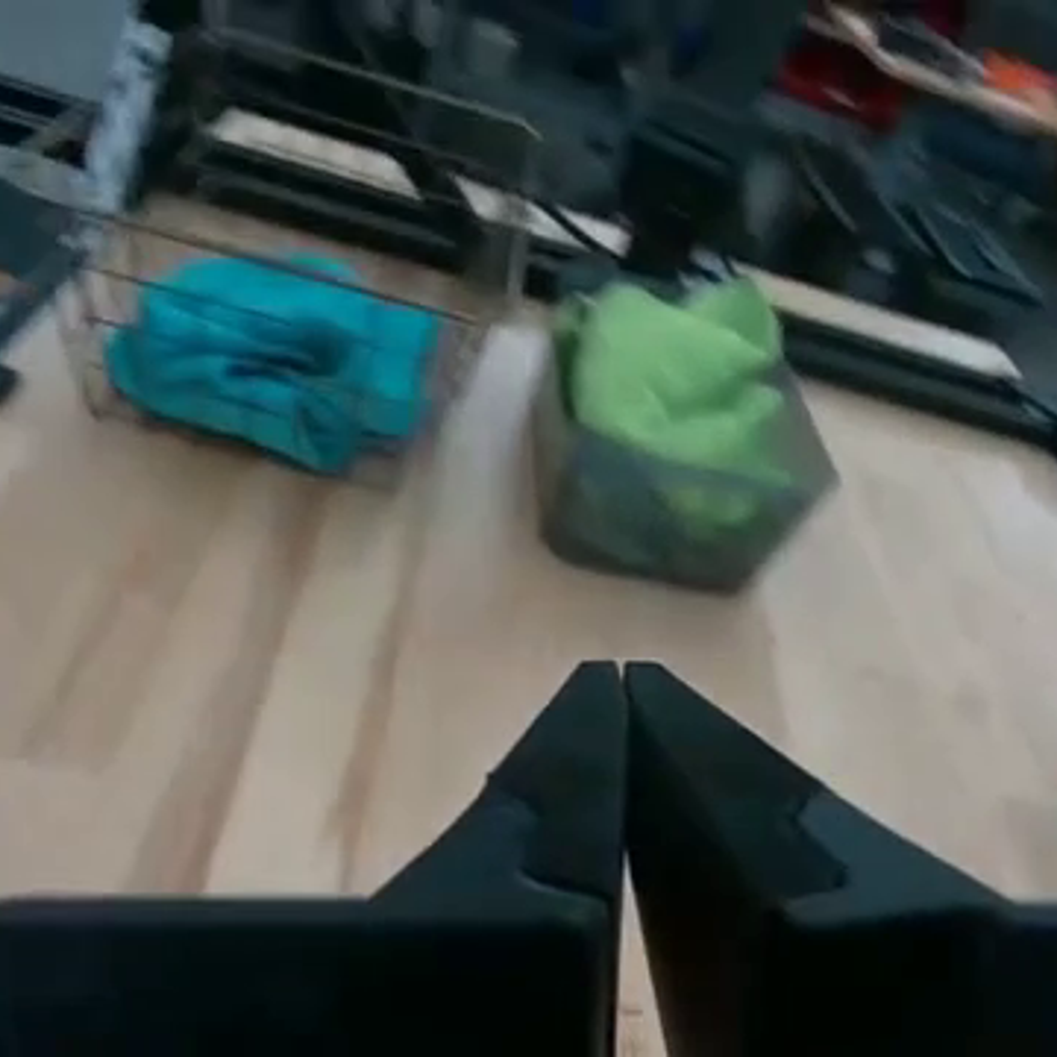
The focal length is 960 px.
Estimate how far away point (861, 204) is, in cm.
243.3
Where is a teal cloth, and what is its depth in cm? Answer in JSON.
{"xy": [274, 356], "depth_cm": 46.3}
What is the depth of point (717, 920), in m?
0.068
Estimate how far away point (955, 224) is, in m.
2.396
